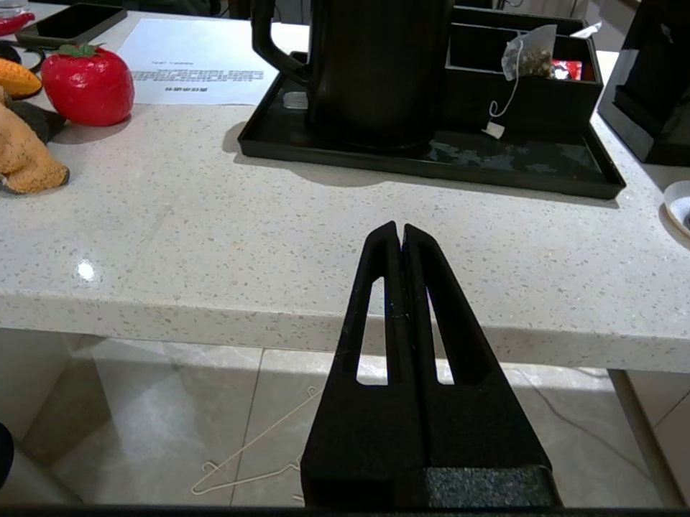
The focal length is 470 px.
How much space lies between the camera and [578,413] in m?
1.181

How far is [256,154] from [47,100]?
246mm

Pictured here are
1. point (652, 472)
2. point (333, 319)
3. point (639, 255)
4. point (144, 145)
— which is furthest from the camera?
point (652, 472)

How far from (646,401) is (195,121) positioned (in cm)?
123.6

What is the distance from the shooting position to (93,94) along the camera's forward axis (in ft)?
1.357

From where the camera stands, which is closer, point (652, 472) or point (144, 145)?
point (144, 145)

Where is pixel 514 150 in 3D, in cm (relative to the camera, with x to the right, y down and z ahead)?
(17.2, -10.9, 46.9)

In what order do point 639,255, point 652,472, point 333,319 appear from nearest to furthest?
point 333,319 < point 639,255 < point 652,472

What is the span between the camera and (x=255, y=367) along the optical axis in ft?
4.007

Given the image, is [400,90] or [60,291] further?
[400,90]

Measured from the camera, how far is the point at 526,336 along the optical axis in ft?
0.987

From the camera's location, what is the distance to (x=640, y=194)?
0.426 meters

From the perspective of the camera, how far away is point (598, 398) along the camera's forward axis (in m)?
1.213

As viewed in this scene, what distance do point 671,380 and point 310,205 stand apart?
3.610 ft

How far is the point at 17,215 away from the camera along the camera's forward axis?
0.351 meters

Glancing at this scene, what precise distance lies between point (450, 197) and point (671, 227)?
190 mm

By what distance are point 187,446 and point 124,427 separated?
159 mm

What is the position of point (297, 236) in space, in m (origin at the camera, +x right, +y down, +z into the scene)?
(-0.035, -0.016, 0.352)

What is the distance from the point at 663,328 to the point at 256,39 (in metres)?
0.397

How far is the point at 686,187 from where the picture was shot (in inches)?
17.21

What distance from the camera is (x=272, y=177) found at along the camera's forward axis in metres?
0.408

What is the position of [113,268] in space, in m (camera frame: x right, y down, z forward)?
(-0.153, 0.007, 0.316)

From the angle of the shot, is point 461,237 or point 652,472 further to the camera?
point 652,472
